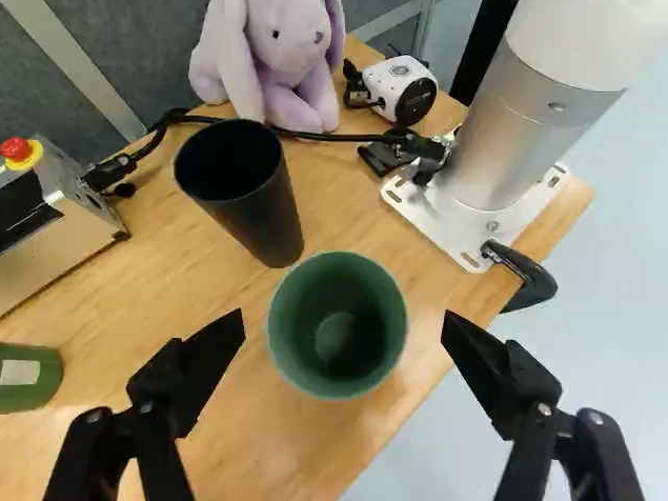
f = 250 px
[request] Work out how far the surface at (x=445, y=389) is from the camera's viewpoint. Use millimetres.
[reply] 873 millimeters.
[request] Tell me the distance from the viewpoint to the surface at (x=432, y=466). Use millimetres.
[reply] 781 millimeters.
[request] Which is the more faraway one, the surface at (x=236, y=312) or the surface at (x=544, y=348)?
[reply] The surface at (x=544, y=348).
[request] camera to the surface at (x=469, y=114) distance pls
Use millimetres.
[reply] 286 millimeters.
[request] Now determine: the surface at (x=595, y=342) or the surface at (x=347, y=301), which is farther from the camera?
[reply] The surface at (x=595, y=342).
